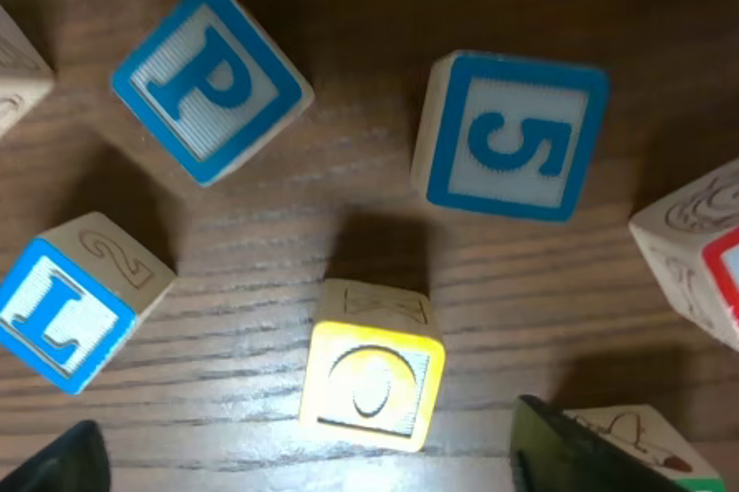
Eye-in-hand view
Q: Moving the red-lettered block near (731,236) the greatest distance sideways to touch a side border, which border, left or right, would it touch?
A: left
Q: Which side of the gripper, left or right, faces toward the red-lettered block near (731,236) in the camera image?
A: right
